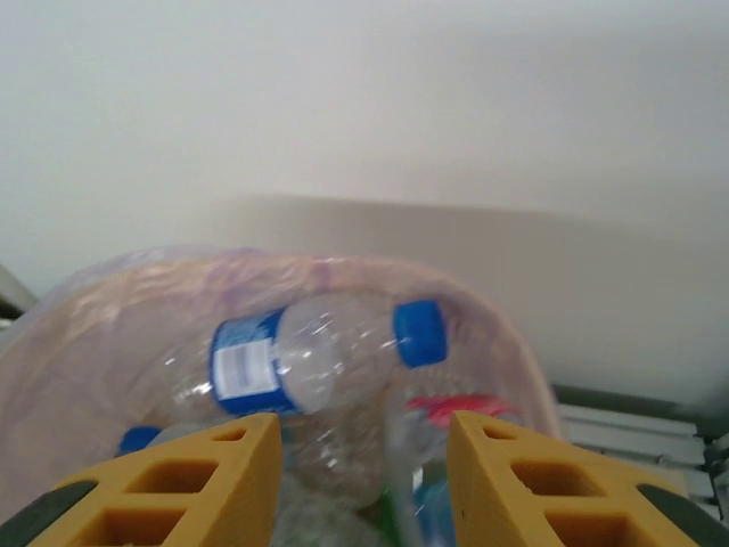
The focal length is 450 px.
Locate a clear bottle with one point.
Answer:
(319,359)

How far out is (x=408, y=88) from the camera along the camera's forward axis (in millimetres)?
298

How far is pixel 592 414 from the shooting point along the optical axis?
0.48 meters

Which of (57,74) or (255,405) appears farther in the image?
(57,74)

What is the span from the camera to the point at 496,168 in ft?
1.08

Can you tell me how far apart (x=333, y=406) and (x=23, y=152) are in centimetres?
41.9

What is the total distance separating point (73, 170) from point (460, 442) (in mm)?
484

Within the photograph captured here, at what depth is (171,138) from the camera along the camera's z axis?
37.8cm

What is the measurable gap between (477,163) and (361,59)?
0.11 m

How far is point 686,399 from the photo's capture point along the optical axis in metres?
0.49

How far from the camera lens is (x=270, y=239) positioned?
1.476 feet

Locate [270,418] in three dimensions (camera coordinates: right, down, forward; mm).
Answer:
(-18, 29, 87)

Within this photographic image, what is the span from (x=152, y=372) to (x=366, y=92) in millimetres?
223

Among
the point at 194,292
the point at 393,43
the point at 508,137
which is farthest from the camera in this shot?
the point at 508,137

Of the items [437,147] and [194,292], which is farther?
[437,147]

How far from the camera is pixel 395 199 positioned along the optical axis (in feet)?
1.23

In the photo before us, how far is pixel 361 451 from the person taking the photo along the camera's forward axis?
0.23m

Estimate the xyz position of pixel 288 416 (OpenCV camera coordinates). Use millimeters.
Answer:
(-37, 73, 224)
